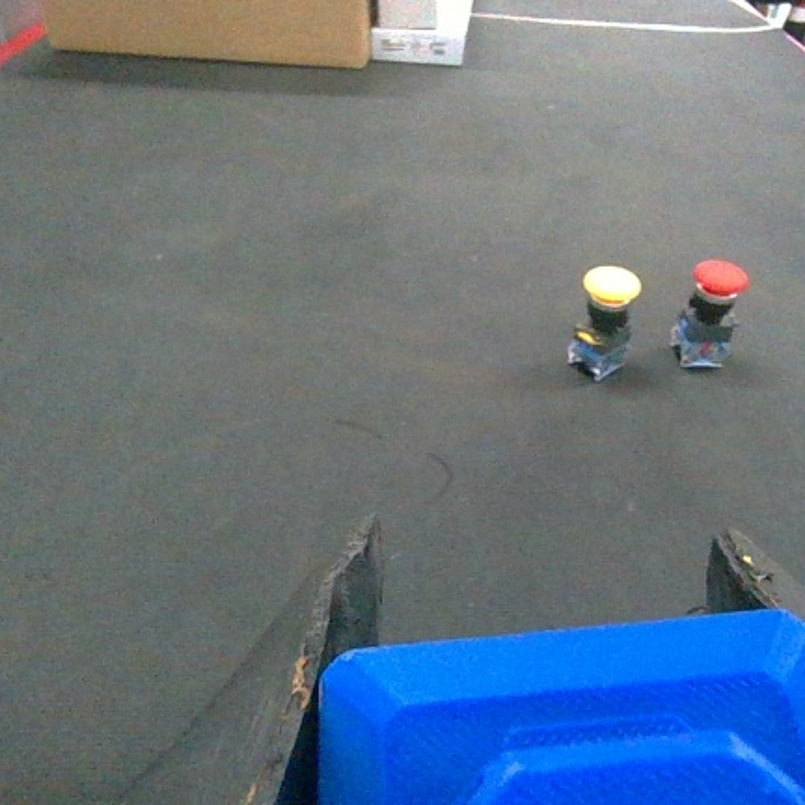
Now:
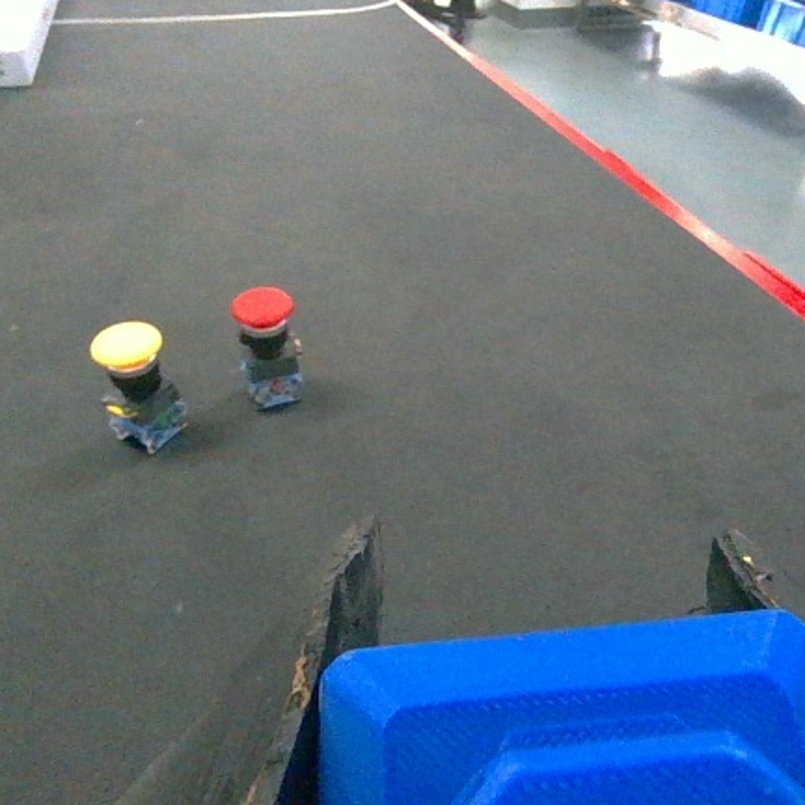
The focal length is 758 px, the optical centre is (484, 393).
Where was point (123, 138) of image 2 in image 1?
[540, 119]
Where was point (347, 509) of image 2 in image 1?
[770, 467]
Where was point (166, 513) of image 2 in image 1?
[614, 430]
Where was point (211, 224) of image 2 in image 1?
[623, 203]
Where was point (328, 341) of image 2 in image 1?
[740, 323]
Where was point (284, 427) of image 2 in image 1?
[707, 385]
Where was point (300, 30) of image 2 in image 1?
[687, 44]
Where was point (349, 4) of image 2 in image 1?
[730, 24]
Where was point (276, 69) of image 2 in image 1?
[667, 77]
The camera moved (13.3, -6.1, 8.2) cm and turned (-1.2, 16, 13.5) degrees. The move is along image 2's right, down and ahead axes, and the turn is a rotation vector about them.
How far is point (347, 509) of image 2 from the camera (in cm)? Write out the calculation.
Match in image 1: (770, 467)
Lens distortion: small
Without the rotation = (770, 467) rotated by (1.2, -16, -13.5) degrees = (554, 406)
Shift in x = 554 − 347 = 207 px
Pixels from centre = 554 − 484 = 70 px
Depth = (focal length × move right − pixels from centre × move ahead) / shift = (758 × 13.3 − 70 × 8.2) / 207 = (10081.4 − 574) / 207 = 9507.4 / 207 = 45.9 cm
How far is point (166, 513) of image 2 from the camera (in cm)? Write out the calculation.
Match in image 1: (614, 430)
Lens distortion: small
Without the rotation = (614, 430) rotated by (1.2, -16, -13.5) degrees = (406, 408)
Shift in x = 406 − 166 = 240 px
Pixels from centre = 406 − 484 = -78 px
Depth = (focal length × move right − pixels from centre × move ahead) / shift = (758 × 13.3 − (-78) × 8.2) / 240 = (10081.4 − (-639.6)) / 240 = 10721 / 240 = 44.7 cm
